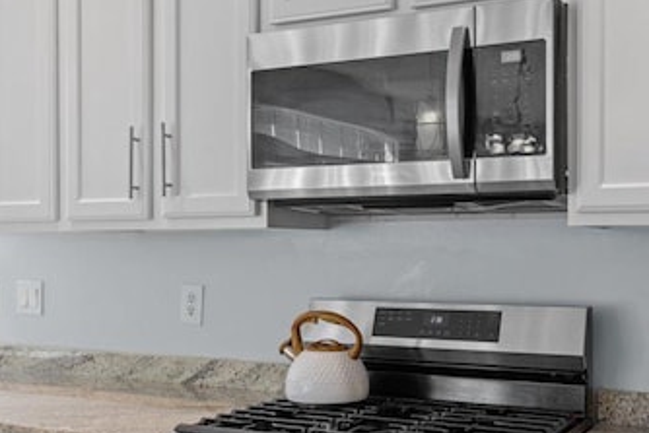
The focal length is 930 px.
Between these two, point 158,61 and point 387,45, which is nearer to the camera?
point 387,45

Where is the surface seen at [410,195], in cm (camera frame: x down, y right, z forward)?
(-5, 19, 204)

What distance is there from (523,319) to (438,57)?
2.21 ft

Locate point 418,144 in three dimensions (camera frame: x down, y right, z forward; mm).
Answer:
(-157, 206, 2023)

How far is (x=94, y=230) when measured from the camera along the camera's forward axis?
261cm

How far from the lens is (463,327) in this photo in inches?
90.3

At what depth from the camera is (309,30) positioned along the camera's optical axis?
2.19 meters

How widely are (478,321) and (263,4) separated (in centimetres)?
95

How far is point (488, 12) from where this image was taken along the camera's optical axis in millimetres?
1960

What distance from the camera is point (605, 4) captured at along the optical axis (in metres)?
1.87

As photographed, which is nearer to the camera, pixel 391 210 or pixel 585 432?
pixel 585 432

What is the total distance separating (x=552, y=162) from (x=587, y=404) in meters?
0.65

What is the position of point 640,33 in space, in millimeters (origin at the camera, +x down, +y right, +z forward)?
(-367, 634, 1830)

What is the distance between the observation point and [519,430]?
1917 millimetres

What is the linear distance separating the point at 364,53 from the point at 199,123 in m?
0.52

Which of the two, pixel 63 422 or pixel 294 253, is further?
pixel 294 253

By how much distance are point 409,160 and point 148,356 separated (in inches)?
50.4

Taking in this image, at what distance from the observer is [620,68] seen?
72.8 inches

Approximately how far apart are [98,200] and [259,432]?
0.94 meters

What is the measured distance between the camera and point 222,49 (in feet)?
7.80

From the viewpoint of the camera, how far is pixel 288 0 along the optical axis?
7.42 feet
